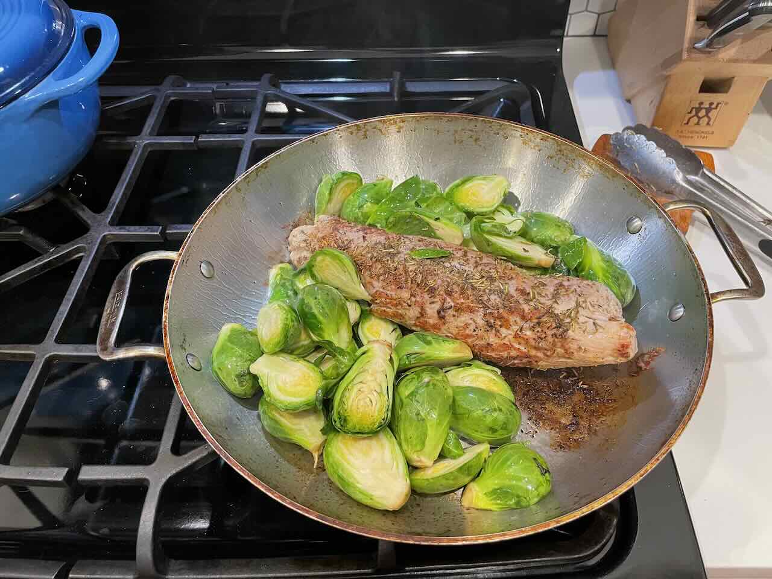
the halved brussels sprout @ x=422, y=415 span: 5.8 centimeters
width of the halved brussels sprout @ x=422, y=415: 3.2 centimeters
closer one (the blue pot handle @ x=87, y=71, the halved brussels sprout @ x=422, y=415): the halved brussels sprout
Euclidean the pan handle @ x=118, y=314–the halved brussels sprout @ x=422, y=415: 19.5 centimeters
